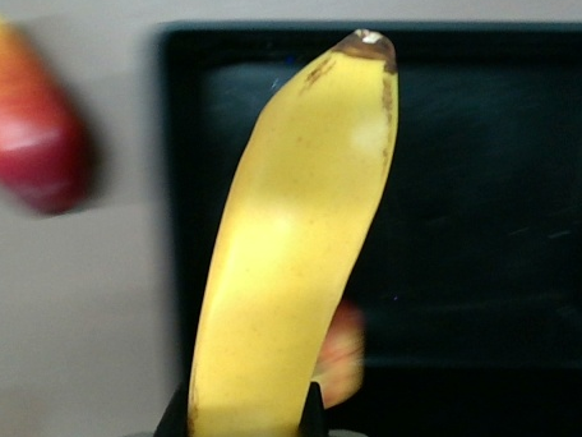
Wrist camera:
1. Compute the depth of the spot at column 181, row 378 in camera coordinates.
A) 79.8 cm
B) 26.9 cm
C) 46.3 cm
B)
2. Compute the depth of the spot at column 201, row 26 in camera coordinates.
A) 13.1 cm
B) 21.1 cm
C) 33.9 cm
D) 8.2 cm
B)
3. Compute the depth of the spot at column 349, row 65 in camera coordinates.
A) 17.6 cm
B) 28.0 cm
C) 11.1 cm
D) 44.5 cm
C)
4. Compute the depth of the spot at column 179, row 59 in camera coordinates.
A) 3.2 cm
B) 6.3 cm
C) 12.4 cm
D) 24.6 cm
D)
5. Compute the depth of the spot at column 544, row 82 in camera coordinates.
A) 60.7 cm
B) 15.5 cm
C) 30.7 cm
C)
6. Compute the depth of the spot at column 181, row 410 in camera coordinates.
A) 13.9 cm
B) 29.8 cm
A)
